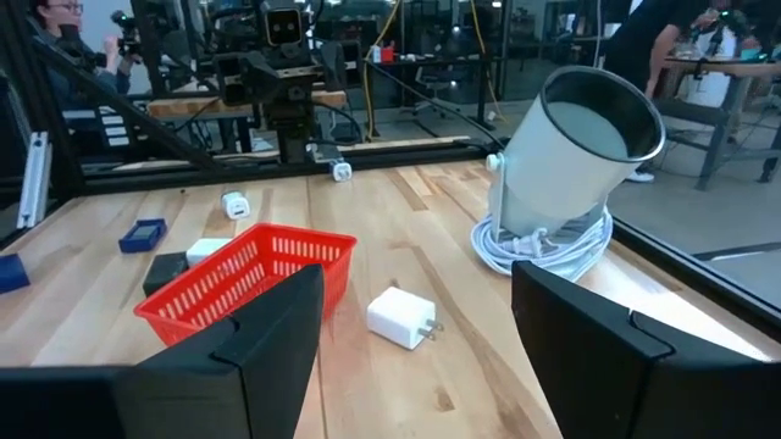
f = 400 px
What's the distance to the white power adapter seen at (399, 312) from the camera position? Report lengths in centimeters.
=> 31.9 centimeters
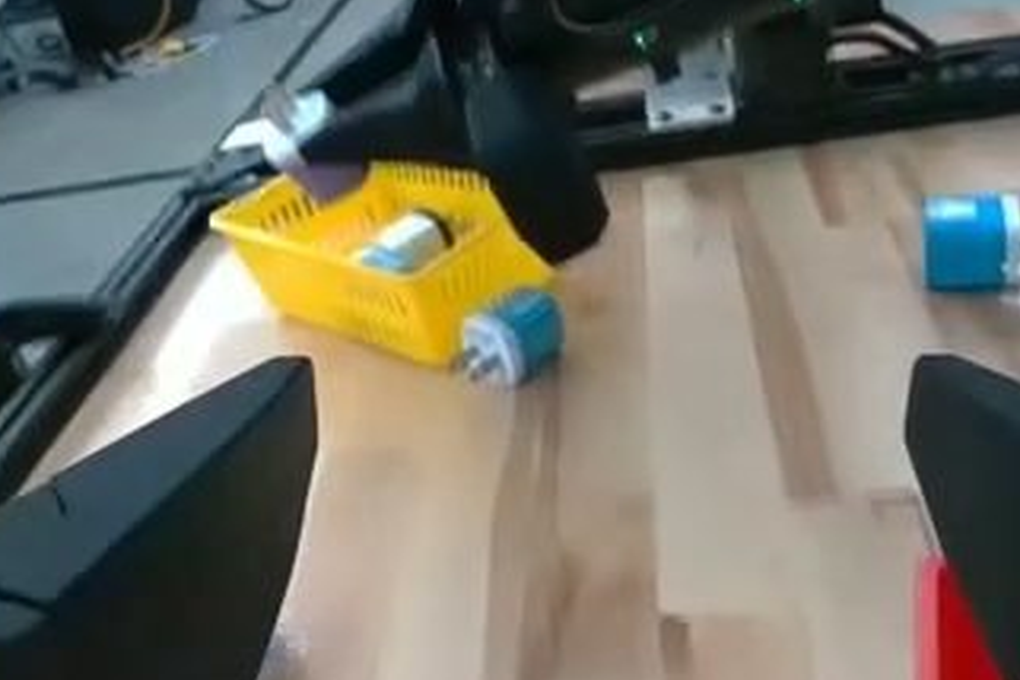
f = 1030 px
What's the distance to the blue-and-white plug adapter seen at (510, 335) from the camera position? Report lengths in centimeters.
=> 42.4 centimeters
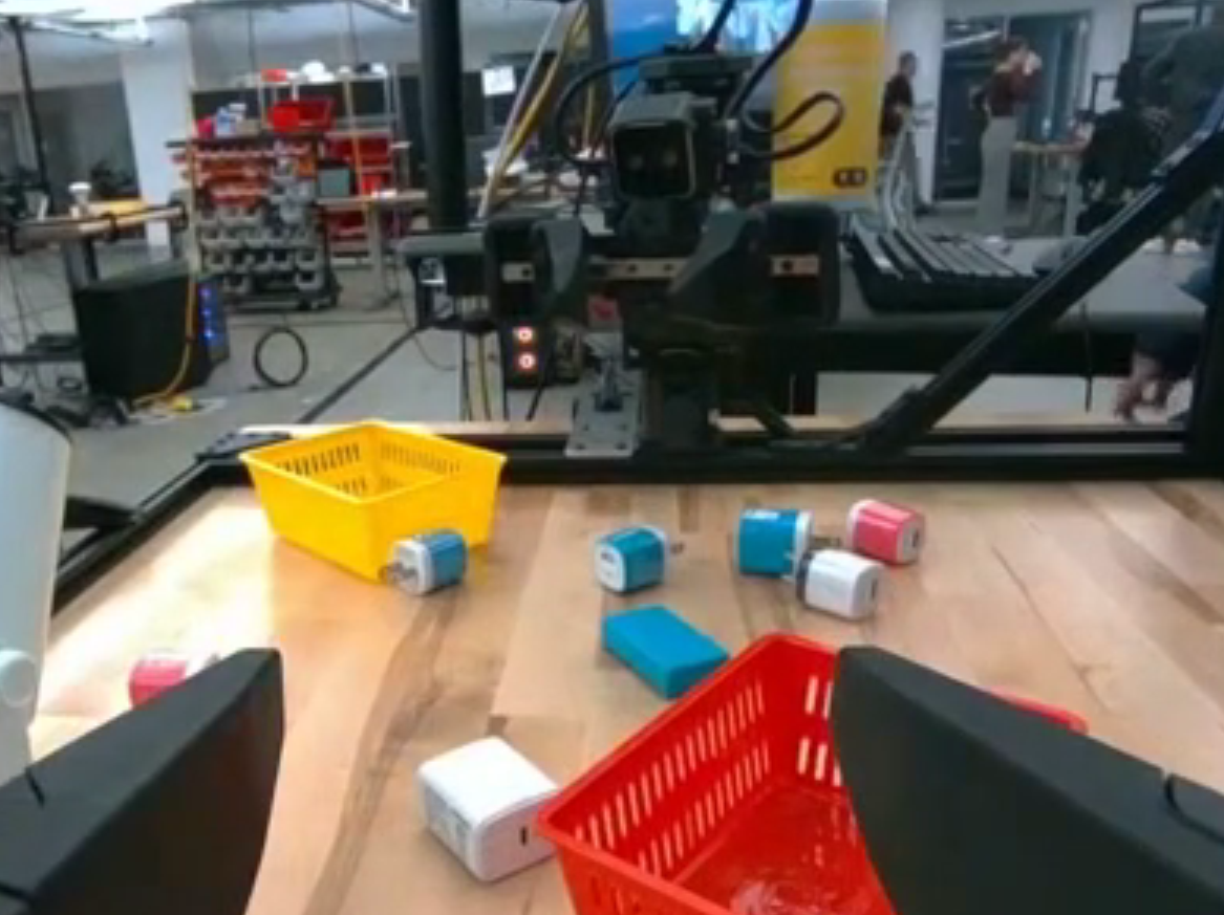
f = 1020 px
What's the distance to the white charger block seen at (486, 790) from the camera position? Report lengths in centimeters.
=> 36.2 centimeters
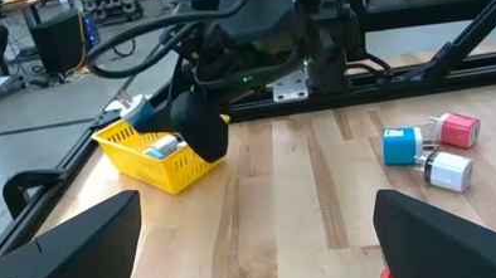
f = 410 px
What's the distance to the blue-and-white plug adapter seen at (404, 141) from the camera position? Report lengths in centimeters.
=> 41.3 centimeters
